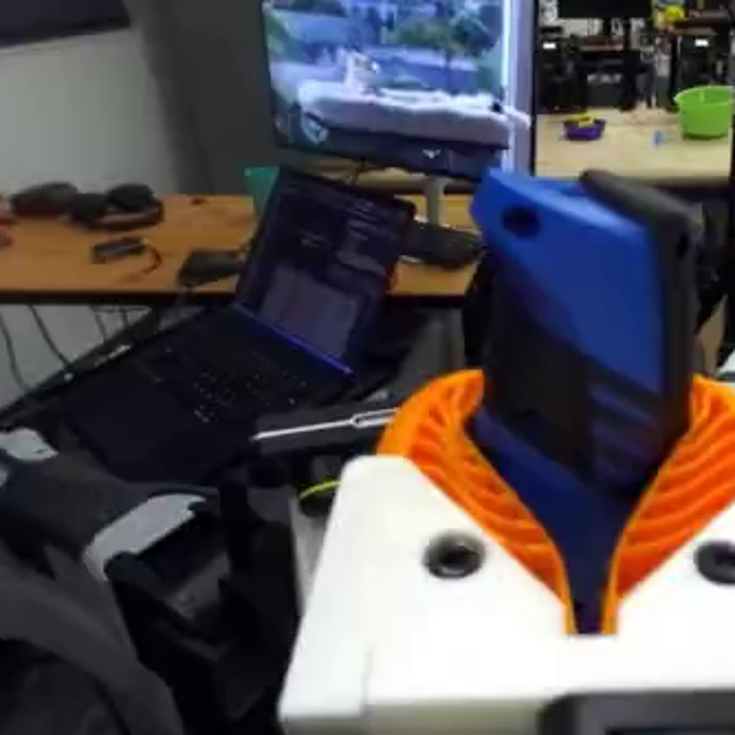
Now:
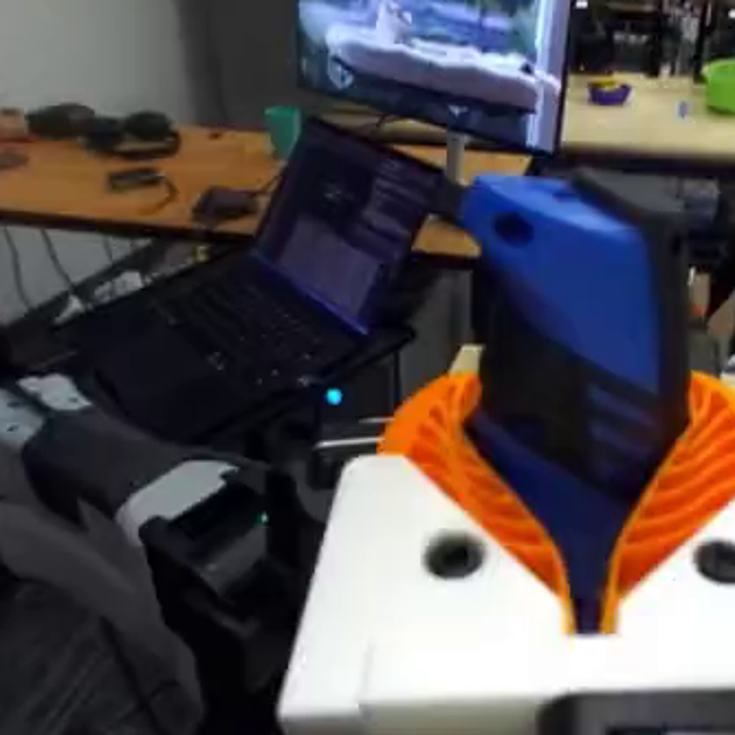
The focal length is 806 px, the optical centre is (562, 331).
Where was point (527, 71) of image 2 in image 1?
[496, 109]
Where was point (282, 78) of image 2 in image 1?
[259, 138]
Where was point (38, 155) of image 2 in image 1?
[22, 234]
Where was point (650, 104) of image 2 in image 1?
[625, 135]
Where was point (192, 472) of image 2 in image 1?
[159, 506]
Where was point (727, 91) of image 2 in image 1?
[700, 117]
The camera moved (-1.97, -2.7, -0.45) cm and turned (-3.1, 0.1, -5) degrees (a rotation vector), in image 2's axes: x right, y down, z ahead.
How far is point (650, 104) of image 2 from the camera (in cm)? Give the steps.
In image 1: (625, 135)
Lens distortion: small
Corrected for the turn = (625, 135) rotated by (3.1, -0.1, 5) degrees = (644, 95)
Disparity in y = 95 - 104 = -9 px, too small to triangulate
Depth by eye ≈ 253.7 cm
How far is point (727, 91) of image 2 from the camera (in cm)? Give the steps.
In image 1: (700, 117)
Lens distortion: small
Corrected for the turn = (700, 117) rotated by (3.1, -0.1, 5) degrees = (721, 83)
Disparity in y = 83 - 91 = -8 px, too small to triangulate
Depth by eye ≈ 242.8 cm
